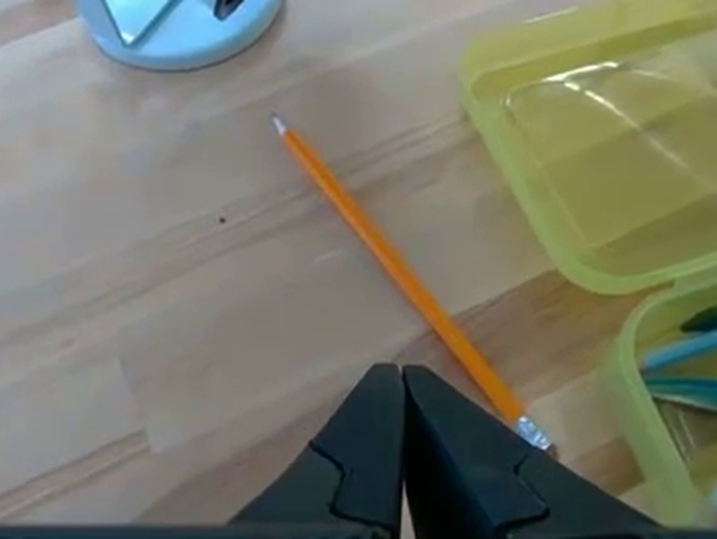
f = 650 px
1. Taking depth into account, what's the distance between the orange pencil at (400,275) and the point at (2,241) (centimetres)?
17.2
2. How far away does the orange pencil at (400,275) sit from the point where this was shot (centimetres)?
26.6
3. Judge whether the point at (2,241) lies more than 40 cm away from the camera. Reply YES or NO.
NO
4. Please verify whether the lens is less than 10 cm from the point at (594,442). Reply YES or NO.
NO
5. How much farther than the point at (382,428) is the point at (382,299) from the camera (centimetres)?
18.6
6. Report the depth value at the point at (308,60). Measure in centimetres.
31.2
